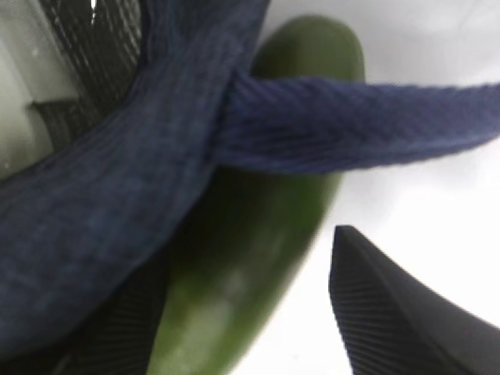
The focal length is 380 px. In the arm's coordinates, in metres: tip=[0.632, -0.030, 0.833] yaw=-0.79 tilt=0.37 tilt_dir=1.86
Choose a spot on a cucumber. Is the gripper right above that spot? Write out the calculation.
Cucumber: pixel (238, 249)
Spot straight below the gripper: (251, 249)
Offset right in the picture ≈ -0.004 m
Offset up in the picture ≈ -0.001 m
Picture right, in the arm's axes = (cos(yaw), sin(yaw)) = (cos(-0.79), sin(-0.79)) = (0.704, -0.710)
Picture up, in the arm's axes = (-sin(yaw), cos(yaw)) = (0.710, 0.704)
Move = offset right × picture right + offset up × picture up = -0.004 × (0.704, -0.710) + (-0.001) × (0.710, 0.704) = (-0.004, 0.002) m
Target = tip + move = (0.632, -0.030) + (-0.004, 0.002) = (0.628, -0.028) m
Length of the move = √((-0.004)² + 0.002²) = 0.004 m
Lined up (within 0.02 m)? 0.004 < 0.02, so yes
